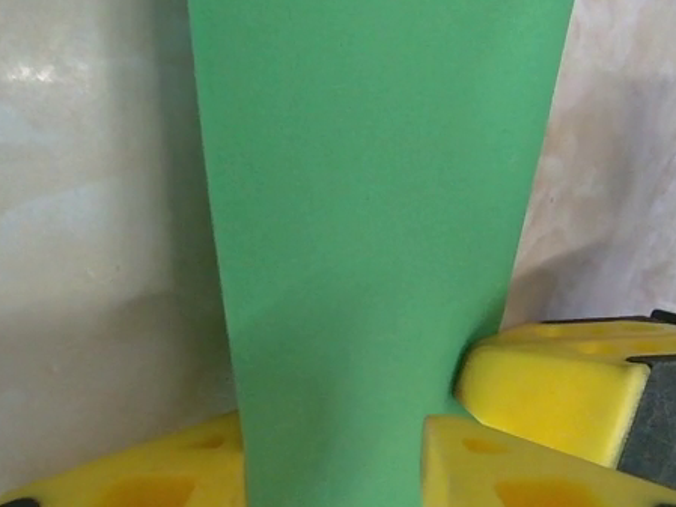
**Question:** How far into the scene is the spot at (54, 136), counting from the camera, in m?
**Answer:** I'd say 0.065 metres.

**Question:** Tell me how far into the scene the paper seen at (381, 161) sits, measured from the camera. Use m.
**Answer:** Around 0.101 metres.

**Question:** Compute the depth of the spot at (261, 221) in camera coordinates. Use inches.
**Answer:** Depth: 3.4 inches.

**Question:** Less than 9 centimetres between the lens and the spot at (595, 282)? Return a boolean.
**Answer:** False

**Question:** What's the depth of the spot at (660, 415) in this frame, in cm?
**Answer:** Close to 12.0 centimetres.

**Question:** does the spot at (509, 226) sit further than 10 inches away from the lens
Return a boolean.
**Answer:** False

